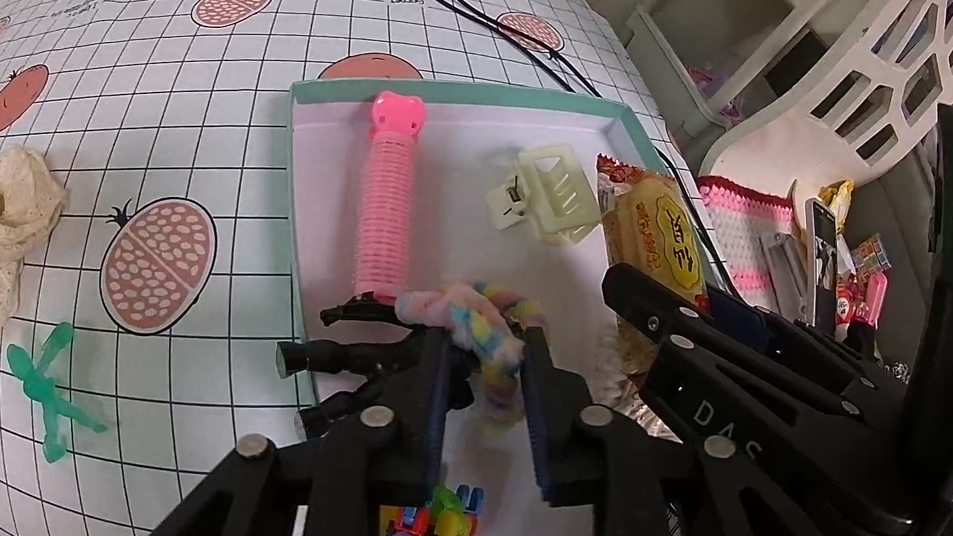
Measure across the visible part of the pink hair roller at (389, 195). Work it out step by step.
Physical size ≈ 2.2 cm
Opposite edges: (363, 193), (411, 198)
Size in pixels = √((411 − 363)² + (198 − 193)²) = 48 px
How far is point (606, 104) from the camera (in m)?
0.27
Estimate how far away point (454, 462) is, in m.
0.15
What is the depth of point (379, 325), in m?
0.17
